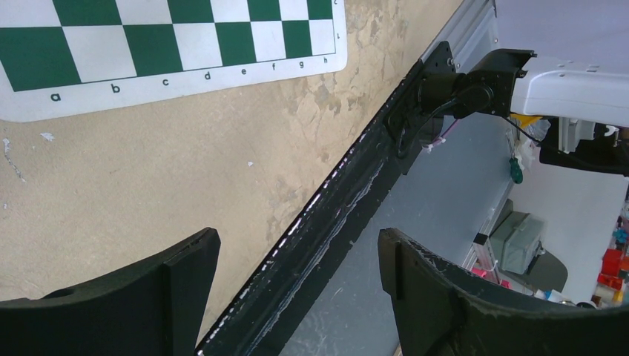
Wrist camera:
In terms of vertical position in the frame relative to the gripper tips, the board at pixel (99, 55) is further up.
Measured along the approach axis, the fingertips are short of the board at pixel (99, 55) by 14.2 centimeters.
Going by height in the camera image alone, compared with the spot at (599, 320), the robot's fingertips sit higher.
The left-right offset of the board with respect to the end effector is 15.3 centimeters left.
